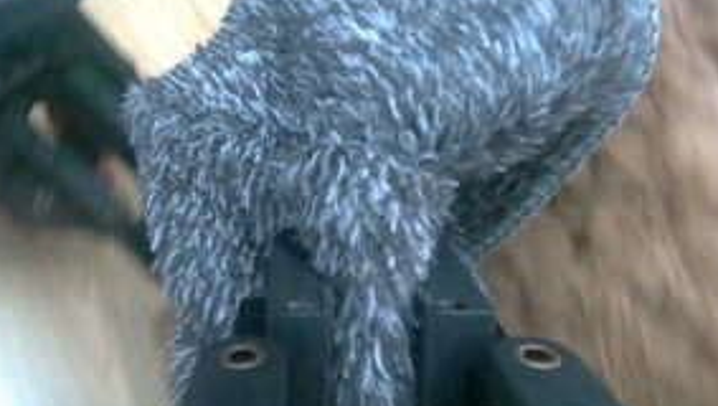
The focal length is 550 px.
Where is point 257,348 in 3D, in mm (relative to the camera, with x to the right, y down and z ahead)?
(-13, 19, 71)

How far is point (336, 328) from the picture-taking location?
0.271 ft

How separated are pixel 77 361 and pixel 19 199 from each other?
0.079m

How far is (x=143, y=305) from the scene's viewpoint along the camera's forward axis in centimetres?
23.2

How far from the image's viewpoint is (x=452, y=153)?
95 mm

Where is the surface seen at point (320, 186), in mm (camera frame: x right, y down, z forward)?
(-6, -3, 88)

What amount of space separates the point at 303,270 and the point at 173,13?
28.7 cm

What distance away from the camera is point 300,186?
3.50 inches

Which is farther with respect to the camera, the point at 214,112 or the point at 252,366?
the point at 214,112

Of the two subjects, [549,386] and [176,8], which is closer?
[549,386]

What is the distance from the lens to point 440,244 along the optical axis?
9.7cm

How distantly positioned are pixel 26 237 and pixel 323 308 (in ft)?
0.725

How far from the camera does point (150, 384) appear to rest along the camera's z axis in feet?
0.707

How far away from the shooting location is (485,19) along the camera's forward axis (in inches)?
3.80

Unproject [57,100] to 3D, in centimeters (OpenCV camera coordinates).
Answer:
(-10.7, -3.7, 18.8)

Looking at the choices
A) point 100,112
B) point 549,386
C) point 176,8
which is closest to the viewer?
point 549,386

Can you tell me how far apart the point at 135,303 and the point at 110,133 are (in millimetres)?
79

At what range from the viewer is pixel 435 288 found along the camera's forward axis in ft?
0.274

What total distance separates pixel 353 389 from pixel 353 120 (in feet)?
0.139

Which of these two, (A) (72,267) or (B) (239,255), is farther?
(A) (72,267)

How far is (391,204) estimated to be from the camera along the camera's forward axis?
8.7cm

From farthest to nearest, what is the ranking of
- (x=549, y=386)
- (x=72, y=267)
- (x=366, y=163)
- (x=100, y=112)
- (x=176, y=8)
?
(x=176, y=8) > (x=72, y=267) > (x=100, y=112) > (x=366, y=163) > (x=549, y=386)
